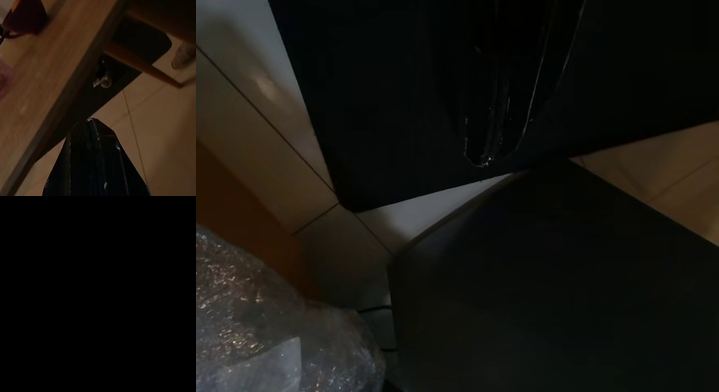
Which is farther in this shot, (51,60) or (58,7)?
(58,7)

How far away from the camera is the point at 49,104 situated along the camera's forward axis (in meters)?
0.320

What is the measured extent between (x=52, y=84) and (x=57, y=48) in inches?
2.86

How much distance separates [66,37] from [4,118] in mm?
165

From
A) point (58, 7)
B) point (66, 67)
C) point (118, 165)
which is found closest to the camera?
point (118, 165)

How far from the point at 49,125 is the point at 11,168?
0.225 ft

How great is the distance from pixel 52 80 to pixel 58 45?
0.224 ft

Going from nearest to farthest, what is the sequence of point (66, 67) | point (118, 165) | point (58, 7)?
1. point (118, 165)
2. point (66, 67)
3. point (58, 7)

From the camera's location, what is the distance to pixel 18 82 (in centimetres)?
47.6

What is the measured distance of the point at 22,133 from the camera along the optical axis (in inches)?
13.37

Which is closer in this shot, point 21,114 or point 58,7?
point 21,114

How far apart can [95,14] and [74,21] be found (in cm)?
5.2

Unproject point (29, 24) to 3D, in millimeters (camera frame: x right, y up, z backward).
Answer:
(-120, 128, -480)

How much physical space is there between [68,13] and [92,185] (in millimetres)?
395

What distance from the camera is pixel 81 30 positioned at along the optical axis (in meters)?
0.355

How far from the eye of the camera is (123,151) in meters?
0.085

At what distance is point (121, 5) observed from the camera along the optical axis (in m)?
0.321

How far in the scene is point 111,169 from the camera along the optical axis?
0.248 feet

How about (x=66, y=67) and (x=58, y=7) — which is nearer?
(x=66, y=67)

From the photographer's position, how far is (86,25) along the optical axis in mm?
350

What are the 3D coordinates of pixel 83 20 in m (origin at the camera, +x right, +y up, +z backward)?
(-0.019, 0.101, -0.366)

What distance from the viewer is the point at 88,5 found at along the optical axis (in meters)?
0.379

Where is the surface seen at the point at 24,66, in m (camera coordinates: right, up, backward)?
(-0.131, 0.056, -0.491)
